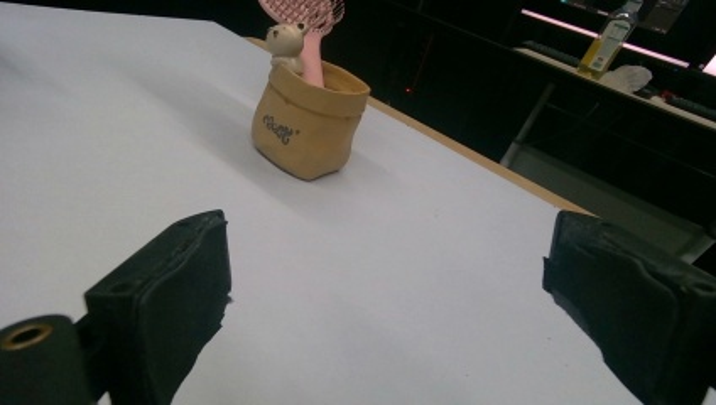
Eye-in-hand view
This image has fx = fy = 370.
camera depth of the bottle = 1037 millimetres
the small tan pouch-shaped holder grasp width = 75 millimetres
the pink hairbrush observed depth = 304 millimetres
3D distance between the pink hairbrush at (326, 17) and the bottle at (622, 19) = 1132 millimetres
